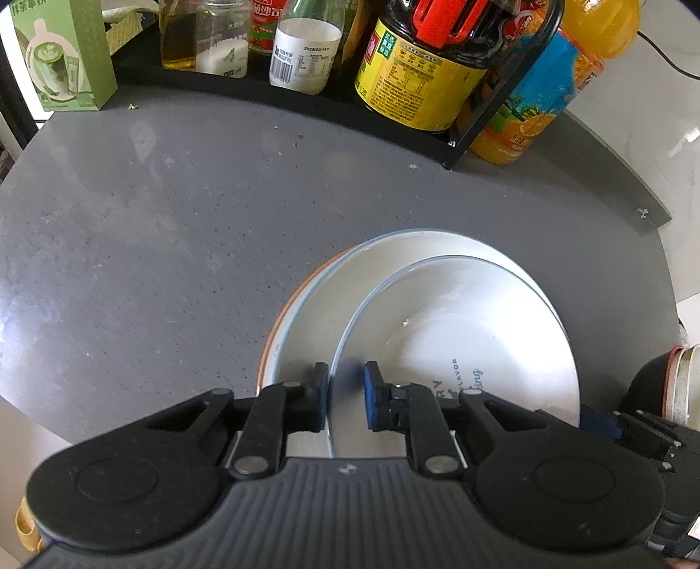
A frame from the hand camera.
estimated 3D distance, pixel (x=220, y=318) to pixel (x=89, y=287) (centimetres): 10
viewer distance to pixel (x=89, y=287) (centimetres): 17
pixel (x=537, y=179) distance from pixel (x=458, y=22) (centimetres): 23
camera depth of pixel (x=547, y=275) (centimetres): 28
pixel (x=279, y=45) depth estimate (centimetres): 21
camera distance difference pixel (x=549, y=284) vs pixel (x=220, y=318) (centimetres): 9
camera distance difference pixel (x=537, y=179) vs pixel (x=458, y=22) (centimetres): 16
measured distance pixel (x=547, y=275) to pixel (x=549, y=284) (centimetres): 1
